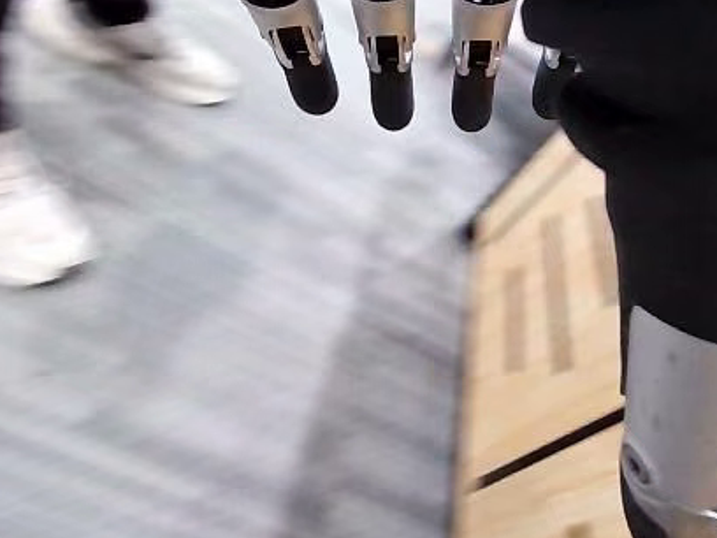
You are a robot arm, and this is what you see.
Along the camera's viewing axis, the spot at [20, 296] is 24.2 in out.
Weighing the spot at [700, 283] against the spot at [545, 331] for camera distance, the nearer is the spot at [700, 283].
When the spot at [315, 21] and the spot at [499, 227] are compared by distance to the camera, the closer is the spot at [315, 21].
The spot at [83, 39] has a depth from the camera of 31.7 in.
The photo places the spot at [564, 422] at a depth of 22.4 in.
The distance of the spot at [499, 227] from the spot at [545, 331] is about 10.5 in.
